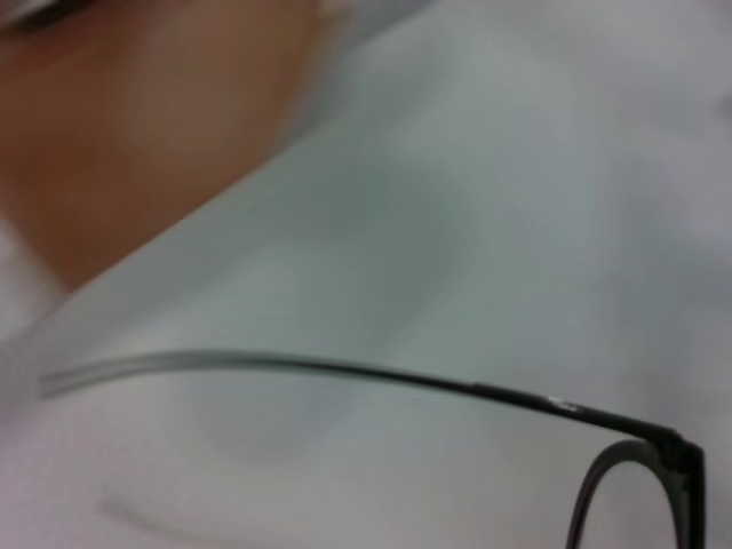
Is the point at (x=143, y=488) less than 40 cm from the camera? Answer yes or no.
yes
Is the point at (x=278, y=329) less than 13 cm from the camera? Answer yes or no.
no
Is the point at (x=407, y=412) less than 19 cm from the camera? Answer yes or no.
no
